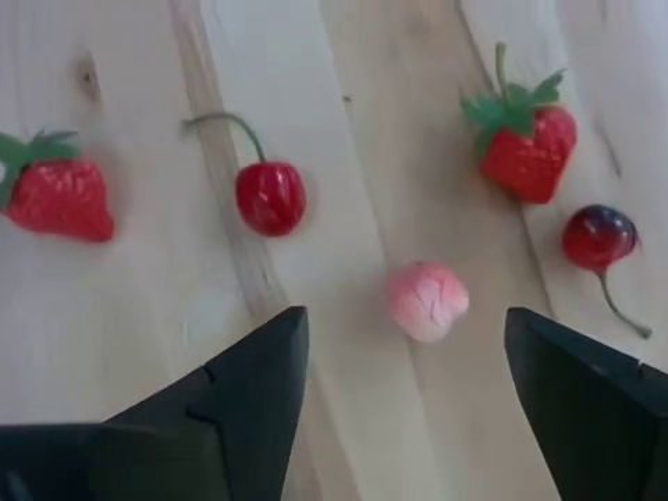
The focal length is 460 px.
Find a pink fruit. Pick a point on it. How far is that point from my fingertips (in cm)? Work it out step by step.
Where the fingertips would meet: pixel (420, 327), depth ≈ 10.9 cm
Pink fruit: pixel (426, 301), depth ≈ 14.6 cm
Ahead = object depth − fingertip depth = 14.6 − 10.9 = 3.7 cm
Right of the fingertips ≈ 0.6 cm
Down from the fingertips ≈ -0.2 cm
Total distance = √(ahead² + right² + down²) = √(3.7² + 0.6² + (-0.2)²) = 3.8 cm
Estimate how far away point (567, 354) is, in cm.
8.1
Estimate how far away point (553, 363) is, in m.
0.09
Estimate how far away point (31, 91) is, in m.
0.17
